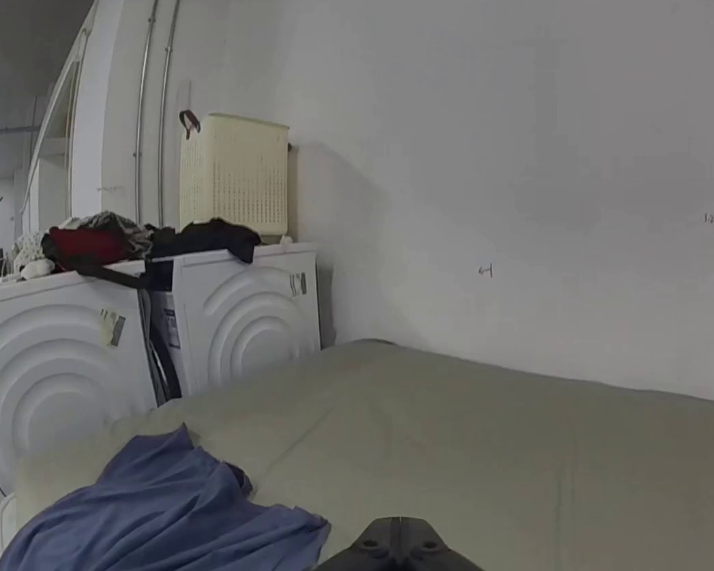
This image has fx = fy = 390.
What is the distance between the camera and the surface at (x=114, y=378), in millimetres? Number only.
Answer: 827
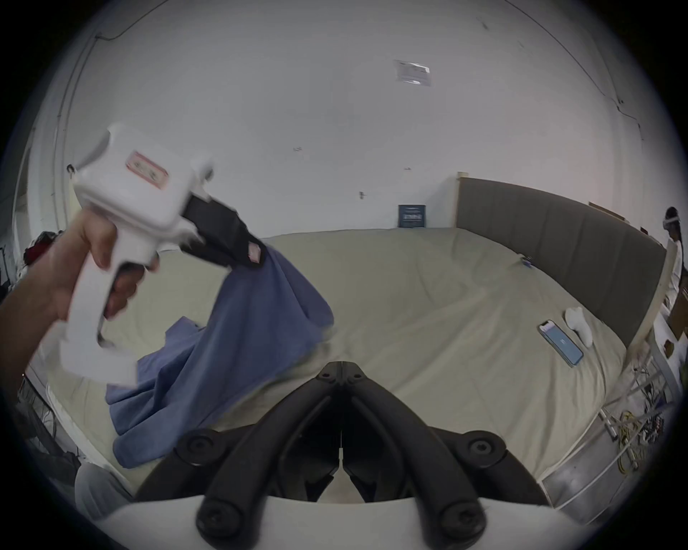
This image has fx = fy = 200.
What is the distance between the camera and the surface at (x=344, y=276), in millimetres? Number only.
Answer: 597
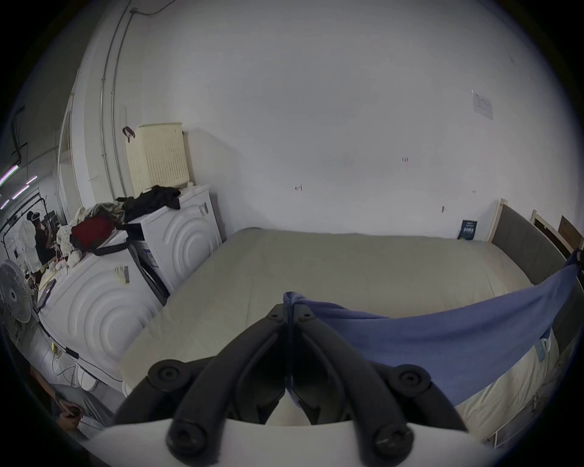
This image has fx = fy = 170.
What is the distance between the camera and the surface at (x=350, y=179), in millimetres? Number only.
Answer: 935
